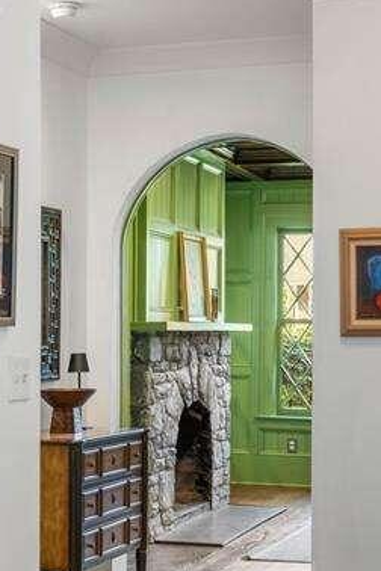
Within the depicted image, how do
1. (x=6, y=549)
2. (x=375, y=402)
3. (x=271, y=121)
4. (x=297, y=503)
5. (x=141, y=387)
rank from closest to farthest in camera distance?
(x=6, y=549), (x=375, y=402), (x=271, y=121), (x=141, y=387), (x=297, y=503)

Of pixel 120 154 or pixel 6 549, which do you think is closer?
pixel 6 549

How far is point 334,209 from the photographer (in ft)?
15.8

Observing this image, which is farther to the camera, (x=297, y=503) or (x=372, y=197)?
(x=297, y=503)

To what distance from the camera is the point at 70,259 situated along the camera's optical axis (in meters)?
6.21

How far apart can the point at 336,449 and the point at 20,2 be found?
214cm

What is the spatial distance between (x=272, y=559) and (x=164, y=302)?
1.79m

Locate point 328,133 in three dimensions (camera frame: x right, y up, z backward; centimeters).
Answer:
(56, 61, -483)

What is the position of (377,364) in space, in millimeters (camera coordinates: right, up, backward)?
(740, -315, -4737)

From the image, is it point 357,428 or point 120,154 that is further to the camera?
point 120,154

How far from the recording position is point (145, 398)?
284 inches

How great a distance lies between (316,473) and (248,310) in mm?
5602

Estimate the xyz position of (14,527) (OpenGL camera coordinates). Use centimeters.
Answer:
(-55, -76, -375)

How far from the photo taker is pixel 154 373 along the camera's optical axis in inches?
290

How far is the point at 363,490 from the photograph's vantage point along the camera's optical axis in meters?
4.75

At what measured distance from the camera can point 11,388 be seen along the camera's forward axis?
3.72 metres

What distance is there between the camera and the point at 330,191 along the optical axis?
15.8 feet

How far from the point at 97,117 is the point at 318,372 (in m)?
2.26

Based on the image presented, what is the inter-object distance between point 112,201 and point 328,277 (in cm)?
182

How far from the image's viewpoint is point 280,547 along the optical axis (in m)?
7.37

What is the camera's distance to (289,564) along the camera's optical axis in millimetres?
6872

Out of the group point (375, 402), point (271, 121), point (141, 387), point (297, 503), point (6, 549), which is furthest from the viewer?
point (297, 503)

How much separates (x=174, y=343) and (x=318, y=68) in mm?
3242
